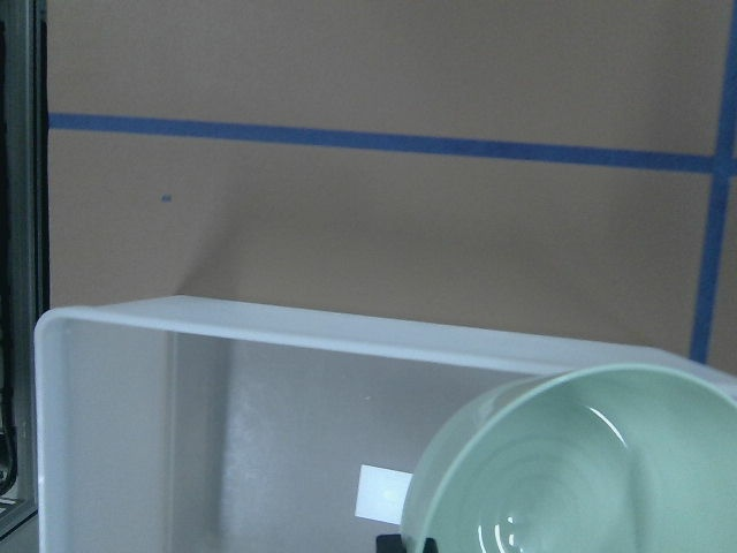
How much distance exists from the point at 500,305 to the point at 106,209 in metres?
0.250

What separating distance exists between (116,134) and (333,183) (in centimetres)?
13.8

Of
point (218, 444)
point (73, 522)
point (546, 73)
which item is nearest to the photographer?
point (73, 522)

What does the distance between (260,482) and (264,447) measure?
0.078 feet

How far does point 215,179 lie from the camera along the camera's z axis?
1.067 feet

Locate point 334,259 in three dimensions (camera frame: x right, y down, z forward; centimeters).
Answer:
(-2.1, -1.2, 32.4)

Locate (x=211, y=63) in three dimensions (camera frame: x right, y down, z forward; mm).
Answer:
(-93, -128, 317)

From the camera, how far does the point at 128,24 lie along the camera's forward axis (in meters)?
0.319

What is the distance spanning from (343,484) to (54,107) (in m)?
0.296

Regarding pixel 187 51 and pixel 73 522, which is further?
pixel 187 51

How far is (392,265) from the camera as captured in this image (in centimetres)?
32.0

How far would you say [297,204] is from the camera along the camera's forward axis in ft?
1.056

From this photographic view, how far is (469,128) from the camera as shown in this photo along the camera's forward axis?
30.5 cm

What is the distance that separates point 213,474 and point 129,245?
6.15 inches

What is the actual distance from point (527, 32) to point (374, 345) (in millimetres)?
196

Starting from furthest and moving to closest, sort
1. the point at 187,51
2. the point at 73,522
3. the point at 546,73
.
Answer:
the point at 187,51
the point at 546,73
the point at 73,522

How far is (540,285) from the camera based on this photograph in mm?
311

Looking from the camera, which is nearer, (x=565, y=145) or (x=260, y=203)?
(x=565, y=145)

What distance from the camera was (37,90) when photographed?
1.105ft

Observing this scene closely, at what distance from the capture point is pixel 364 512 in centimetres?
33.9

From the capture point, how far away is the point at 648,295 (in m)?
0.305

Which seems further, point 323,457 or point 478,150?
point 323,457

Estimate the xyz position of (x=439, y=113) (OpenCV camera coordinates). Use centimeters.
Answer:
(4.0, -9.5, 30.6)
